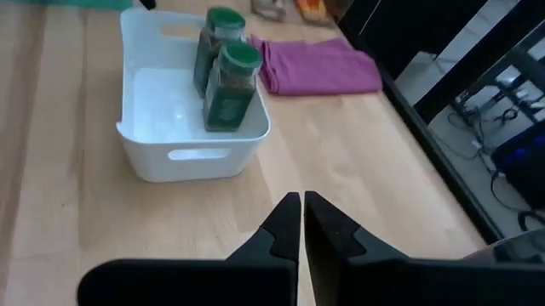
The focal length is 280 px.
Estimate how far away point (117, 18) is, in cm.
41.9
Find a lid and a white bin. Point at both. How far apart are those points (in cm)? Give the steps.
Lid: pixel (241, 59), depth ~ 27.5 cm
White bin: pixel (176, 152), depth ~ 25.1 cm
Gap in the image plane ~ 10.8 cm
Depth gap = 27.5 - 25.1 = 2.4 cm
Straight-line distance = sqrt(gap in the image plane**2 + depth gap**2) = sqrt(10.8**2 + 2.4**2) = 11.1 cm
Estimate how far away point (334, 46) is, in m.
0.54
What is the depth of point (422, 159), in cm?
45.6
